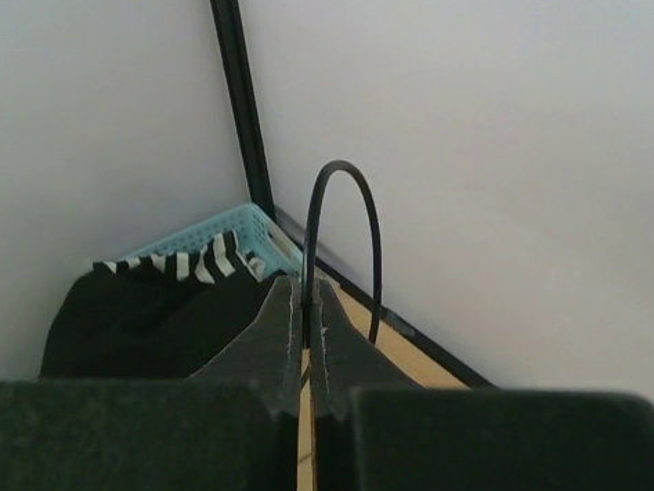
nearer the camera, the spot at (297, 347) or the spot at (234, 271) = The spot at (297, 347).
closest between the spot at (477, 26) and the spot at (606, 76) = The spot at (606, 76).
3D dist the spot at (302, 321) to the spot at (383, 83) = 21 inches.
the spot at (450, 8) compared to the spot at (383, 83), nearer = The spot at (450, 8).
the spot at (450, 8) / the spot at (234, 271) distance = 20 inches.
